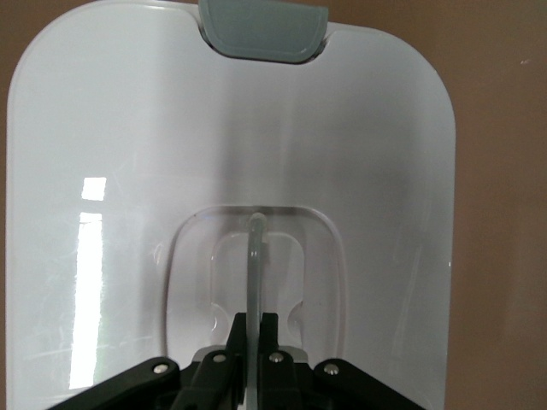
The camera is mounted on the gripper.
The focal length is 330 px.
Q1. Could you work out the distance between the spot at pixel (498, 395) and the thin upright handle seen at (255, 256)?
A. 15 inches B. 5 inches C. 9 inches
A1. A

Q2. The spot at pixel (402, 93) to the spot at pixel (57, 36), how far?
A. 4 inches B. 9 inches
A2. B

Q3. Can you tell how far the spot at pixel (481, 238) is from the camera?
A. 14 inches B. 20 inches C. 10 inches
A3. A

Q4. Find the depth of the thin upright handle seen at (255, 256).
A. 5 inches B. 7 inches
A4. B

Q5. Between the spot at pixel (399, 194) and the spot at pixel (57, 36), which is nearer the lens?
A. the spot at pixel (399, 194) B. the spot at pixel (57, 36)
A5. B

Q6. From where this photo was taken, how far away is the spot at pixel (127, 243)?
A. 4 inches B. 8 inches
A6. B

Q7. How much depth separates the spot at pixel (402, 93) from the spot at pixel (498, 395)?
A. 3 inches B. 5 inches
A7. B

Q8. Report the depth value at the spot at pixel (126, 26).
A. 8 inches B. 4 inches
A8. A

